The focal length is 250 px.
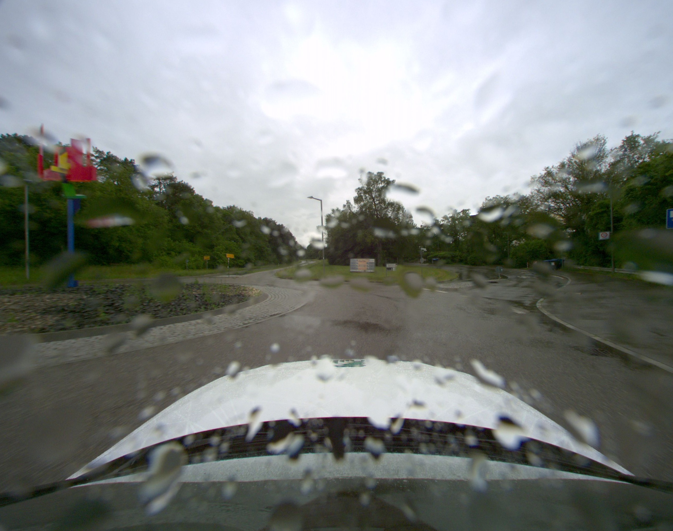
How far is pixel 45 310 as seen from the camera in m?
6.81

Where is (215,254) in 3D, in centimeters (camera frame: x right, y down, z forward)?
(-2569, -189, 5131)

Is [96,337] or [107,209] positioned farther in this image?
[107,209]

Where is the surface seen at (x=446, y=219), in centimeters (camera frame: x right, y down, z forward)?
(3182, -1311, 7571)

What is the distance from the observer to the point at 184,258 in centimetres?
4116

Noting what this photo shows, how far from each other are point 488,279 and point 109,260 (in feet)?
152

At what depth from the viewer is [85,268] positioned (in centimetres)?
2876

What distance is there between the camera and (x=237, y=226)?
3025 inches

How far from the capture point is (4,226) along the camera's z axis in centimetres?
2584

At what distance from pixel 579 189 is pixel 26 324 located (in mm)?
38772

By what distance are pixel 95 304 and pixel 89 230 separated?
83.6 ft

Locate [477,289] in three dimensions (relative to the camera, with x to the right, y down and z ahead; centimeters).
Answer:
(805, 147, 1494)

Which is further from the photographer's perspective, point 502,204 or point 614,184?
point 502,204

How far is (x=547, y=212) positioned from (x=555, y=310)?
98.7 ft

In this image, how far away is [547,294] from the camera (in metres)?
11.0

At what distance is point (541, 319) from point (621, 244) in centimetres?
2433

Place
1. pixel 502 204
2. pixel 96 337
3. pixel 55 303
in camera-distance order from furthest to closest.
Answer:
pixel 502 204, pixel 55 303, pixel 96 337

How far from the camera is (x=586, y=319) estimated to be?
252 inches

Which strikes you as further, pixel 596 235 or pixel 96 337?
pixel 596 235

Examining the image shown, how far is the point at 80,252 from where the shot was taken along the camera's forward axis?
103 ft

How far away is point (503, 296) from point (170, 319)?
13185mm

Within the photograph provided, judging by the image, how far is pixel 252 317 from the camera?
7266 mm

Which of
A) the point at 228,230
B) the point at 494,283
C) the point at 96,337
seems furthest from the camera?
the point at 228,230
